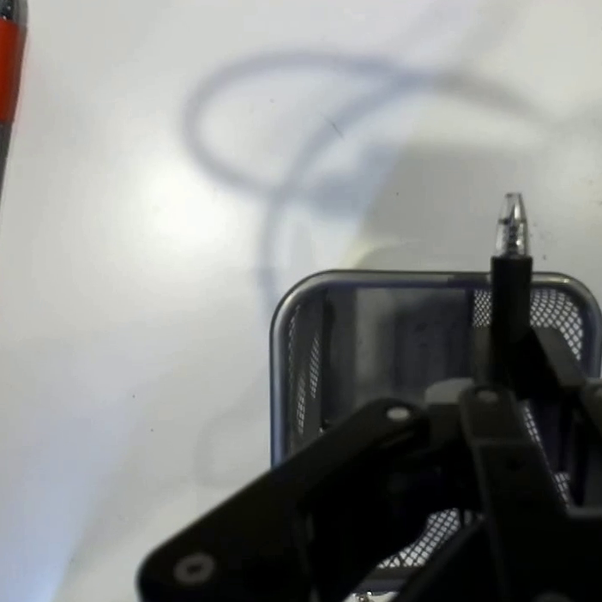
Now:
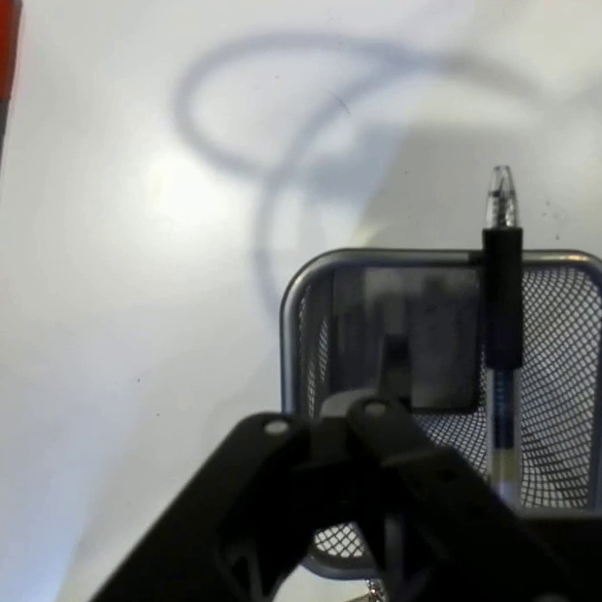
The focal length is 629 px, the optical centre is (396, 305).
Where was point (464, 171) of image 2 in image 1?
[455, 192]
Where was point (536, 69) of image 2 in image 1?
[525, 95]
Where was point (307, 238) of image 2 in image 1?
[301, 257]
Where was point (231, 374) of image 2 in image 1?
[226, 389]
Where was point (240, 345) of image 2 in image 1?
[235, 361]
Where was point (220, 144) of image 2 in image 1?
[218, 165]
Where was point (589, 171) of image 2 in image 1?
[577, 194]
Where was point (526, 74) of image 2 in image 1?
[515, 99]
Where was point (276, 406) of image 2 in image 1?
[269, 422]
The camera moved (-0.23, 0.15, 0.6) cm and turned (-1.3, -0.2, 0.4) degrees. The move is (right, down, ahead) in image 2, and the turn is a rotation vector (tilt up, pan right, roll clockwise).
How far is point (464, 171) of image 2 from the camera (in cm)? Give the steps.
In image 1: (455, 192)
Lens distortion: small
Without the rotation = (455, 192) rotated by (1.3, 0.2, -0.4) degrees = (457, 177)
Parallax in x = 457 - 464 = -7 px, too small to triangulate
Depth by eye ≈ 27.7 cm
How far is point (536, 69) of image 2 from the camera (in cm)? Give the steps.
In image 1: (525, 95)
Lens distortion: small
Without the rotation = (525, 95) rotated by (1.3, 0.2, -0.4) degrees = (527, 78)
Parallax in x = 527 - 536 = -9 px, too small to triangulate
Depth by eye ≈ 27.4 cm
